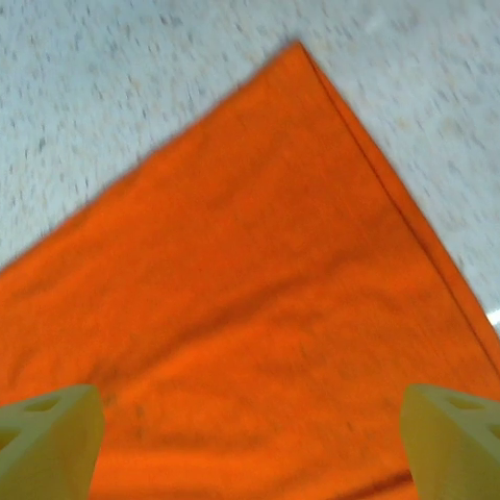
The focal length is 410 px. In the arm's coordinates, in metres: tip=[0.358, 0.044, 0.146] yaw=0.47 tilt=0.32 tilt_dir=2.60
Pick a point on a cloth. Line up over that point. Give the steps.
Cloth: pixel (253, 294)
Going straight down, the gripper lands at: (291, 271)
Error right in the picture ≈ -0.021 m
Error up in the picture ≈ -0.014 m
Picture right, in the arm's axes = (cos(yaw), sin(yaw)) = (cos(0.47), sin(0.47)) = (0.892, 0.453)
Picture up, in the arm's axes = (-sin(yaw), cos(yaw)) = (-0.453, 0.892)
Move = error right × picture right + error up × picture up = -0.021 × (0.892, 0.453) + (-0.014) × (-0.453, 0.892) = (-0.012, -0.022) m
New position = tip + move = (0.358, 0.044) + (-0.012, -0.022) = (0.346, 0.022) m
Distance to move = √((-0.012)² + (-0.022)²) = 0.025 m
Lined up before the move (within 0.02 m)? 0.025 ≥ 0.02, so no
